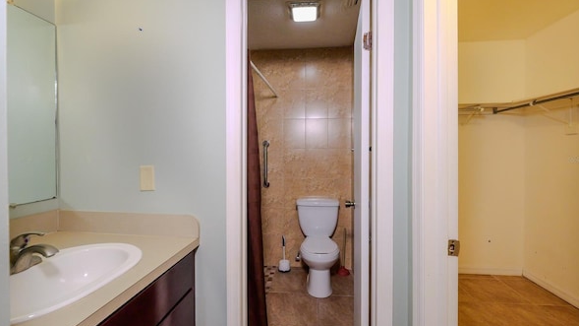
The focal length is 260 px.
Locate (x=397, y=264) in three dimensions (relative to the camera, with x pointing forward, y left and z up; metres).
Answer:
(1.08, -0.45, -0.42)

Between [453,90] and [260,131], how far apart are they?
204 cm

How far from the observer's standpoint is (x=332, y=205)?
2.55 m

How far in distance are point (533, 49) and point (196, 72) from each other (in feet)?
9.31

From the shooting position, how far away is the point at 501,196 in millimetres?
2482

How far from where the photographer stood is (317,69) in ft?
8.79

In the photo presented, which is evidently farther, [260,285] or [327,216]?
[327,216]

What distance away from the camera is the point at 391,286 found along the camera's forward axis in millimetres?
1072

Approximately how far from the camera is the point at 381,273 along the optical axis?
1073 millimetres

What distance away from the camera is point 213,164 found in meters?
1.17

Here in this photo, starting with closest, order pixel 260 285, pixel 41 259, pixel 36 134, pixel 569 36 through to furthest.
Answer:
pixel 41 259
pixel 36 134
pixel 260 285
pixel 569 36

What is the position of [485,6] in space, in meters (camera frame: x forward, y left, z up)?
(1.81, -1.37, 1.09)

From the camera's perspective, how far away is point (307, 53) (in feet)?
8.82

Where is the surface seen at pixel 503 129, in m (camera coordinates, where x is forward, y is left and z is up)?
(2.46, -2.02, 0.32)

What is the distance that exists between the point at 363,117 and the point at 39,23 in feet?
5.11

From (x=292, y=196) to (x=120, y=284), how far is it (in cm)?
205

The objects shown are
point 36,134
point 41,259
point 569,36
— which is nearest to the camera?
point 41,259

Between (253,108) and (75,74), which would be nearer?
(75,74)

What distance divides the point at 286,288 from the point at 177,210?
5.18 ft

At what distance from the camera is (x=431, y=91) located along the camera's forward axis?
93 centimetres

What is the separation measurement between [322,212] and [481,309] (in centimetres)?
143

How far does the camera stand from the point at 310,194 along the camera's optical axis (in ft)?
8.92

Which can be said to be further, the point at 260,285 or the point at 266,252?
the point at 266,252
